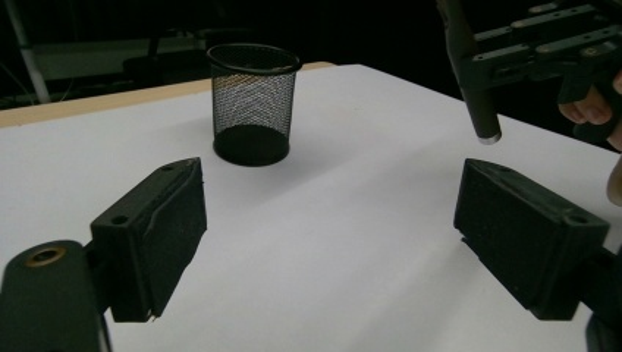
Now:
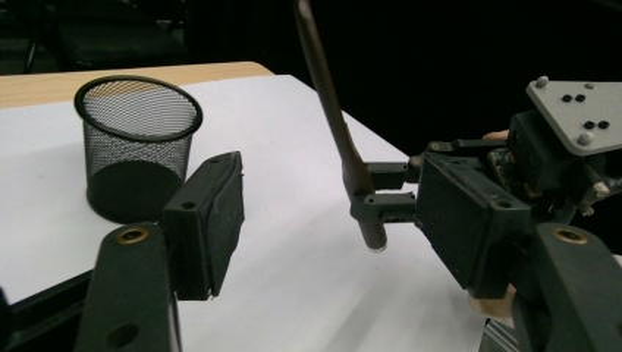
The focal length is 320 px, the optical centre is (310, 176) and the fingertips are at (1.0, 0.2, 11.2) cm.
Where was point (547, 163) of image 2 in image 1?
out of view
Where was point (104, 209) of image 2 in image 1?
[227, 154]
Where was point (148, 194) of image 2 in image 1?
[262, 143]
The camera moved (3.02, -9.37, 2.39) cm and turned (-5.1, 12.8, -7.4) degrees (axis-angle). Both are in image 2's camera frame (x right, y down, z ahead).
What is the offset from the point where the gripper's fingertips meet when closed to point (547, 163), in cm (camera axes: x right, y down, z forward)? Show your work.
In image 1: out of view, so can't triangulate
Depth by eye ≈ 17.2 cm
Right of the camera ≈ 12.9 cm
Down from the camera ≈ -0.7 cm
From the fingertips = (right, down, depth) - fingertips = (12.9, -0.7, 17.2) - (1.0, 0.2, 11.2) = (11.9, -0.9, 6.0) cm
Is that point where the fingertips would close? no
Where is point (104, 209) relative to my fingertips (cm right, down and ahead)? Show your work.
In image 1: (227, 154)
Lens distortion: small
Without the rotation = (227, 154) rotated by (5.1, -12.8, 7.4) degrees = (149, 105)
Shift in y = 105 - 209 = -104 px
Pixels from centre = 105 - 176 = -71 px
Depth = (focal length × move down - pixels from centre × move ahead) / shift = (320 × (-9.37) - (-71) × 2.39) / (-104) = (-2998.4 - (-169.69)) / (-104) = -2828.71 / (-104) = 27.2 cm
Right of the camera ≈ -17.7 cm
Down from the camera ≈ 2.8 cm
From the fingertips = (right, down, depth) - fingertips = (-17.7, 2.8, 27.2) - (1.0, 0.2, 11.2) = (-18.7, 2.6, 16.0) cm
Is that point where the fingertips would close? no
